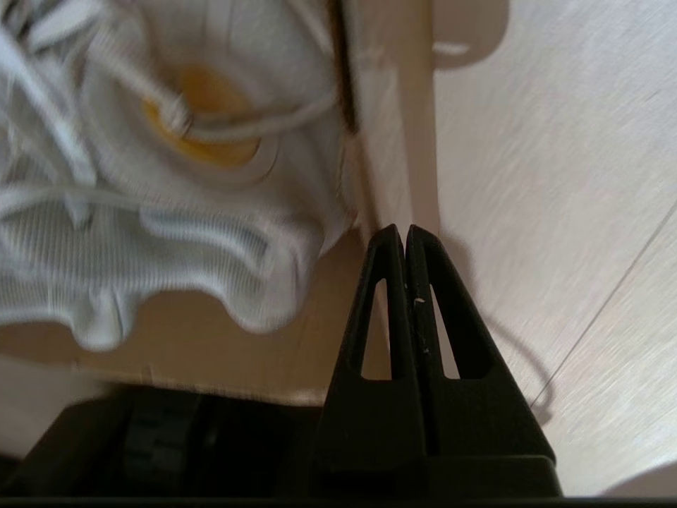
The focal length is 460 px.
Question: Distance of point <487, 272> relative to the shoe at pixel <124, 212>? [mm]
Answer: 215 millimetres

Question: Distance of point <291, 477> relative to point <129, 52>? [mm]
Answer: 370 millimetres

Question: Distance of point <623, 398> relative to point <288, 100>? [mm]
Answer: 363 millimetres

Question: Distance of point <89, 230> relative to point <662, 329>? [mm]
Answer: 341 millimetres

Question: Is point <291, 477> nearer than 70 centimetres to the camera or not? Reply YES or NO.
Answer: YES

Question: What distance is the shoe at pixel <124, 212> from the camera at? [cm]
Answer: 17.9 centimetres

